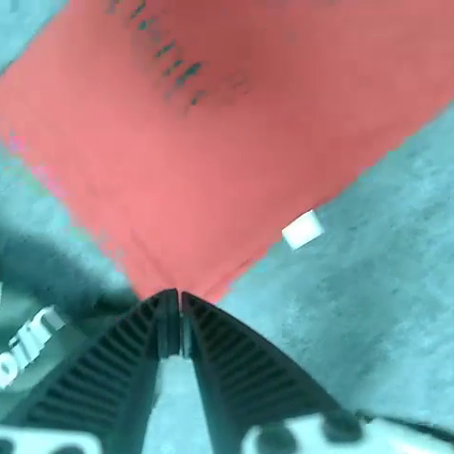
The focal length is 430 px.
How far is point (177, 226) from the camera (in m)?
0.220
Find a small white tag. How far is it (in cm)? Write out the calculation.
Pixel: (303, 229)
Edges: (285, 241), (319, 220)
Apparent size = sqrt((319 - 285)**2 + (241 - 220)**2) = 40 px
Real size ~ 2.0 cm
Depth = focal length * real size / apparent size = 430 * 2.0 / 40 = 21.5 cm
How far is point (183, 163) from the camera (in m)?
0.207
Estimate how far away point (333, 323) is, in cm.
23.9
